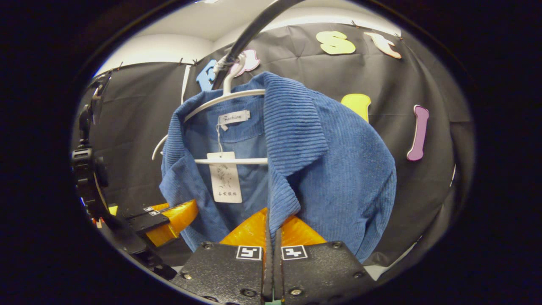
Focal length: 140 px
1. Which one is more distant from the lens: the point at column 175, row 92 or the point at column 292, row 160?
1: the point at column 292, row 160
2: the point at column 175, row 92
2
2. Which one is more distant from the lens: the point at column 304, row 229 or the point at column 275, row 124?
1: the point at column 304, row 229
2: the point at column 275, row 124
2
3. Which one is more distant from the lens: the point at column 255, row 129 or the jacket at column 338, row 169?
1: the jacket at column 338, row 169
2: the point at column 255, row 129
2
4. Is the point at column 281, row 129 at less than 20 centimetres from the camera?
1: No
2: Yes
2
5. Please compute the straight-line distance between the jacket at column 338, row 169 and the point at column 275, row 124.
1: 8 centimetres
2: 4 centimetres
1
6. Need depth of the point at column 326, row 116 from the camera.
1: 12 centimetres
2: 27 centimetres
1
